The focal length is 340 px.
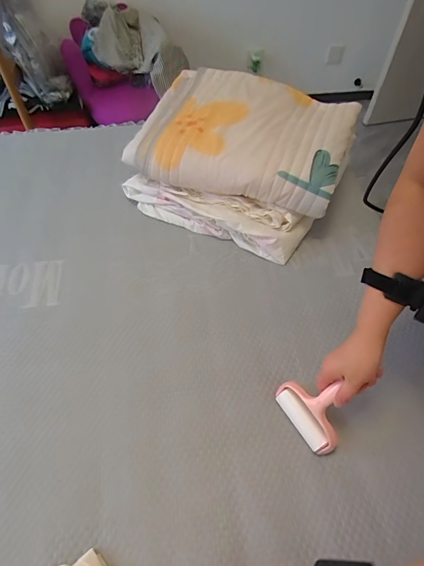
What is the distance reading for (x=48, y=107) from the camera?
5.537ft

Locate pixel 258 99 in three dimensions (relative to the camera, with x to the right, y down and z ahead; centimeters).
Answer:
(11.4, -44.6, 82.7)

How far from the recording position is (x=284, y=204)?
729 millimetres

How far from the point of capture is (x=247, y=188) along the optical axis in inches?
28.26

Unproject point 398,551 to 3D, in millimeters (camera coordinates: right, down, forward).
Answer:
(255, 366, 458)

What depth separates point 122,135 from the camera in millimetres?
1069

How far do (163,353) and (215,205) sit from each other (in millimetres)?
350

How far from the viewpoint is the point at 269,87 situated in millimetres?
848

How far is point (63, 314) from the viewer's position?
2.229 ft

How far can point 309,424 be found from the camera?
0.543 m

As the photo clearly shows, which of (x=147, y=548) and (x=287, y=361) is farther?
(x=287, y=361)

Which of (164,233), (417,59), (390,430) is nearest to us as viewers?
(390,430)

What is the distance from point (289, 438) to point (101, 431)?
31.0cm

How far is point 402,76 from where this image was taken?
1785mm

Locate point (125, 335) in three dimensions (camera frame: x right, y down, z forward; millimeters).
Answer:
(-165, 101, 659)

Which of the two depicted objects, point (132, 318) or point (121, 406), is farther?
point (132, 318)

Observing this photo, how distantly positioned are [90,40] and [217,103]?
1.416 metres

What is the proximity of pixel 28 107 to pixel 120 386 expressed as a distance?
161.8 cm

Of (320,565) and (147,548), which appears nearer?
(320,565)

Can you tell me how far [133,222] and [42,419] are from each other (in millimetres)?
458

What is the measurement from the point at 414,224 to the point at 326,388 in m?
0.261

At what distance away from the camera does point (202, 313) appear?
0.684 meters

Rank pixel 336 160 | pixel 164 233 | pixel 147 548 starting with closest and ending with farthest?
pixel 147 548 < pixel 336 160 < pixel 164 233
